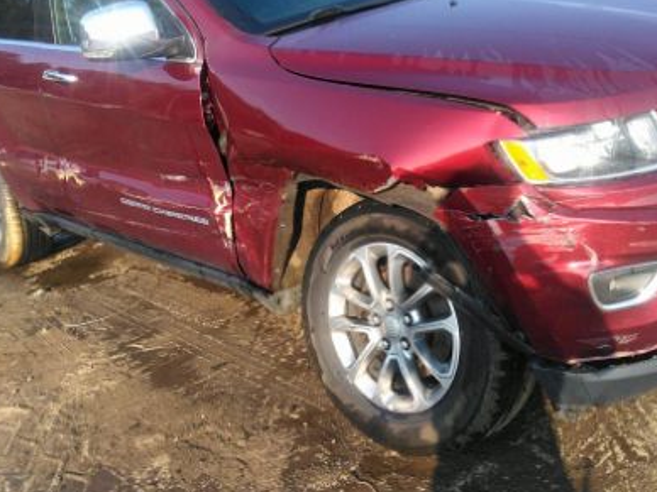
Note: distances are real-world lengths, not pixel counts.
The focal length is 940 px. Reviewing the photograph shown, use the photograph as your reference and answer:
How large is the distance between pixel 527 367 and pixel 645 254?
523mm

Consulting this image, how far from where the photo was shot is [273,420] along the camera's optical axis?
11.7ft

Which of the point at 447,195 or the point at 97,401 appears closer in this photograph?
the point at 447,195

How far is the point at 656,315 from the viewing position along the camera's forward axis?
2.60 metres

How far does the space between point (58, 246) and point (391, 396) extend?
3.50 m

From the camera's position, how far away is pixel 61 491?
3.32m

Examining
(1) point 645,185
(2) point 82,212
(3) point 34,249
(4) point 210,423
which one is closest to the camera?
(1) point 645,185

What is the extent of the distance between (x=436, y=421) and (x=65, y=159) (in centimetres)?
237

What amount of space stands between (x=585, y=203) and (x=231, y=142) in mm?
1366

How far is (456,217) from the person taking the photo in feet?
8.81

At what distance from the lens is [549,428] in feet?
10.6

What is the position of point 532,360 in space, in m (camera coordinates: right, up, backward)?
(0.59, -0.33, -2.73)

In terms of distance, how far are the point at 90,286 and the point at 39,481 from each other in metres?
1.98

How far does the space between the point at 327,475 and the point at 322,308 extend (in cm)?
56

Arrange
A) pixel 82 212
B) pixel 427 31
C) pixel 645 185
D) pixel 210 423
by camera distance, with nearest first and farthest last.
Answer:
pixel 645 185, pixel 427 31, pixel 210 423, pixel 82 212

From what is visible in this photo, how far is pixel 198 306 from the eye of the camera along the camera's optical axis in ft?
15.5

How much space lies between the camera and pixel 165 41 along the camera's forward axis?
3.44 meters

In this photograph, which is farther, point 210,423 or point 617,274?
point 210,423

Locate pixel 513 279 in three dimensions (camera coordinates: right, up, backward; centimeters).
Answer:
(52, -9, -263)

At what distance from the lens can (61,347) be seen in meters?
4.51

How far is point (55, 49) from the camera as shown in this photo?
420 cm

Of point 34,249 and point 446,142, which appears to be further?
point 34,249

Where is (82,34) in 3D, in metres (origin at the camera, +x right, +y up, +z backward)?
(-1.02, 0.87, -3.84)
